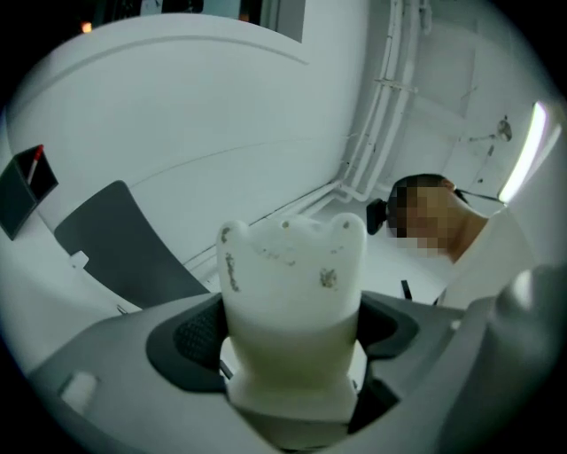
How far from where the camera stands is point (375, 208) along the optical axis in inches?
12.16

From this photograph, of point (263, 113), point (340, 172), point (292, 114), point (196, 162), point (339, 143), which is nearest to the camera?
point (196, 162)

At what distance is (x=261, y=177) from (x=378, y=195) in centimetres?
183.5

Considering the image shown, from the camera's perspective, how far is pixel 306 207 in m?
1.411

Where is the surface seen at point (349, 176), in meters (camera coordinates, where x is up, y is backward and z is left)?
(0.602, -1.493, -0.770)

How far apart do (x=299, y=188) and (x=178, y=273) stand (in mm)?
994

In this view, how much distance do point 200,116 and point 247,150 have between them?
265 mm

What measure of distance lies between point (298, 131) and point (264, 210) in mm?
568

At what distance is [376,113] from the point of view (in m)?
0.927

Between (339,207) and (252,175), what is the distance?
1391mm

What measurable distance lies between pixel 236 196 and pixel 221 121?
1.229 feet

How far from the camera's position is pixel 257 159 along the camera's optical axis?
2.158 feet

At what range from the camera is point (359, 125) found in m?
1.107

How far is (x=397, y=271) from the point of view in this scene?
3.833ft

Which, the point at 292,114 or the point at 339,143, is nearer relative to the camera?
the point at 292,114

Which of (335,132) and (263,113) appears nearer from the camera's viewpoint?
(263,113)

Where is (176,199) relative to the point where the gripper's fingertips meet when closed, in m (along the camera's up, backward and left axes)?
(0.163, -0.354, 0.467)

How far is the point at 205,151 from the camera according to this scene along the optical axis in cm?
44.6

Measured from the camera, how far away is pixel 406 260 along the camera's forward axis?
125.4 centimetres

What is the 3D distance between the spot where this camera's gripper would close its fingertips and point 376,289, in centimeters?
138.8

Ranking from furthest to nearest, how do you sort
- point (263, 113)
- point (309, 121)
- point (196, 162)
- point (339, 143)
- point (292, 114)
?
point (339, 143) → point (309, 121) → point (292, 114) → point (263, 113) → point (196, 162)

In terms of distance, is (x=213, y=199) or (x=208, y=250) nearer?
(x=213, y=199)

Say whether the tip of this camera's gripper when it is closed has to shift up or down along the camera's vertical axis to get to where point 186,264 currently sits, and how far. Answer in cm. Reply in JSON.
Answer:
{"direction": "down", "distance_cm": 16.4}

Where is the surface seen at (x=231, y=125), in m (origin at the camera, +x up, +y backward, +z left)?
(0.419, -0.457, 0.228)

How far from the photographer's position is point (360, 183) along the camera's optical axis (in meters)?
1.458

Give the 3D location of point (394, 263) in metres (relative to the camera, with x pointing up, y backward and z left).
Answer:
(-0.424, -1.232, -1.214)

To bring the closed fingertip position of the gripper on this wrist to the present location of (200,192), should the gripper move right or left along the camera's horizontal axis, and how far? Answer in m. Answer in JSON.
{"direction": "left", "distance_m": 0.394}
